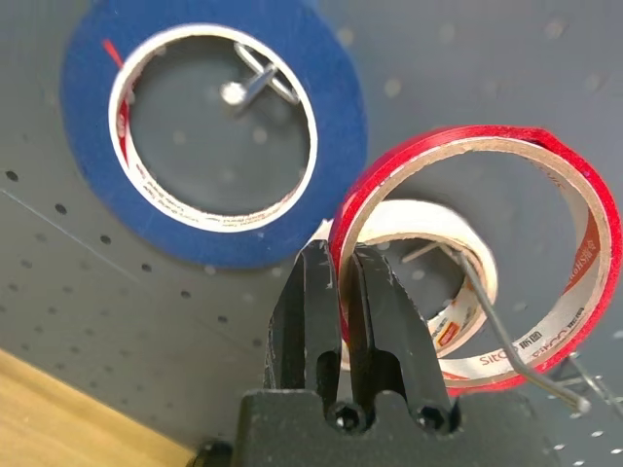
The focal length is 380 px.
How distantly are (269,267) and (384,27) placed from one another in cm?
11.7

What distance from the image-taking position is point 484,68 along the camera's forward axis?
0.469ft

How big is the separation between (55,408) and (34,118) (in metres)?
0.192

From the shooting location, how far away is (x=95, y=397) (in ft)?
0.889

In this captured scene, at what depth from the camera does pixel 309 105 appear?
144 millimetres

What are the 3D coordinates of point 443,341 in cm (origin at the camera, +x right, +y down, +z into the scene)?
(6.2, 5.0, 17.5)

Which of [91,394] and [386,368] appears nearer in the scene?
[386,368]

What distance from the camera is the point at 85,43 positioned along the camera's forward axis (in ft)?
0.455

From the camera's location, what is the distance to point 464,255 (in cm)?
17.1

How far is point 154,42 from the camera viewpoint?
138 mm

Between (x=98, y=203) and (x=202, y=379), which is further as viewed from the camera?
(x=202, y=379)

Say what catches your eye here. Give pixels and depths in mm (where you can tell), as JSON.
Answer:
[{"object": "bent wire hook", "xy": [506, 336]}, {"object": "thin red tape ring", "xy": [545, 208]}, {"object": "white tape roll", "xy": [443, 229], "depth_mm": 162}]

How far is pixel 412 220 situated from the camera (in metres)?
0.162

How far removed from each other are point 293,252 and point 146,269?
3.31 inches

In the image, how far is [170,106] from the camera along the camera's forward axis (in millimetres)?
155

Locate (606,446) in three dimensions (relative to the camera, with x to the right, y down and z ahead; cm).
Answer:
(19.6, 14.2, 25.2)

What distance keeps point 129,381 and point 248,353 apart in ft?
0.302
